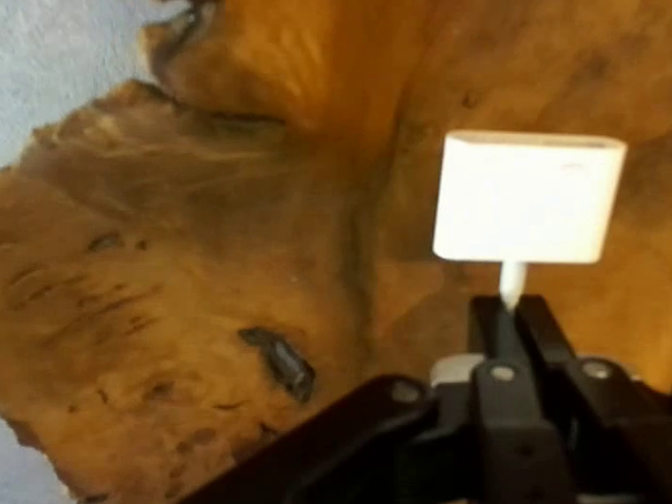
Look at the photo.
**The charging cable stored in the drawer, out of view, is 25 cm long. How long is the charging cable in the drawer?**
The charging cable in the drawer is 25 cm long.

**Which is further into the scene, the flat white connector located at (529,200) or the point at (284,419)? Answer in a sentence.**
The farther one is the point at (284,419).

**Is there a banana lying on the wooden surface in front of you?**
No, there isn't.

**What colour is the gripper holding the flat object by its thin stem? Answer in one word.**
Black

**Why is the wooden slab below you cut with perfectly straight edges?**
The wooden slab's edges aren't straight; they are rough and irregular.

